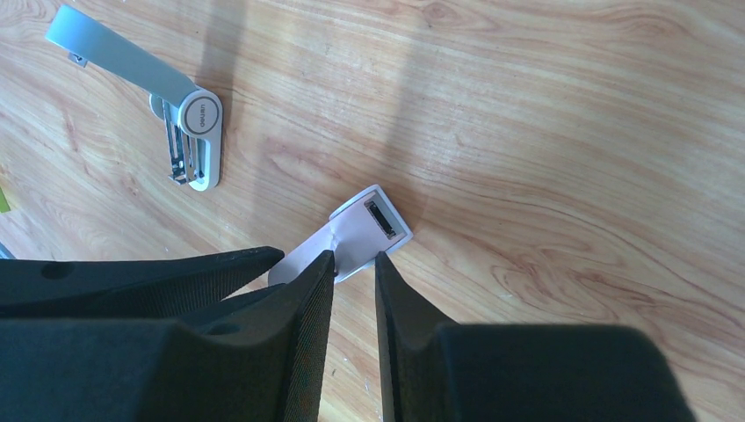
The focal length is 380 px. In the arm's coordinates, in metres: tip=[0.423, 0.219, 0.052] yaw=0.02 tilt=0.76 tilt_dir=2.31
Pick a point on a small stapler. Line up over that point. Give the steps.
Small stapler: at (184, 105)
Spot straight below the gripper: (356, 256)
Gap right in the image ≈ -0.105 m
Gap up in the image ≈ 0.055 m
Image right, in the arm's axes = (cos(yaw), sin(yaw)) = (cos(0.02), sin(0.02)) = (1.000, 0.020)
Image up, in the arm's axes = (-sin(yaw), cos(yaw)) = (-0.020, 1.000)
Move = gap right · image right + gap up · image up = -0.105 · (1.000, 0.020) + 0.055 · (-0.020, 1.000) = (-0.106, 0.053) m
New position = tip + move = (0.423, 0.219) + (-0.106, 0.053) = (0.317, 0.272) m
Distance to move = √((-0.106)² + 0.053²) = 0.119 m
Lined up before moving (within 0.02 m)? 0.119 ≥ 0.02, so no
